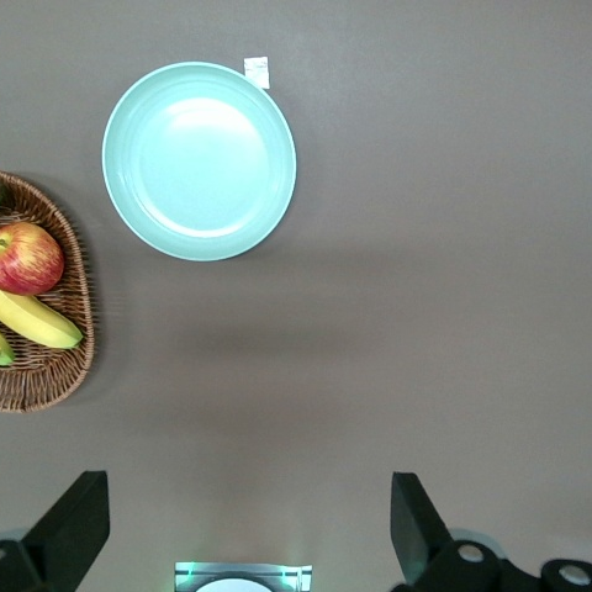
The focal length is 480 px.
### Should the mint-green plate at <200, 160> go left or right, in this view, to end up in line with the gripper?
right

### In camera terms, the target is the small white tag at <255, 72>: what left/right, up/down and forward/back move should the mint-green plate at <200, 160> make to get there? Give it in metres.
right by 0.060 m; up by 0.085 m; back by 0.021 m

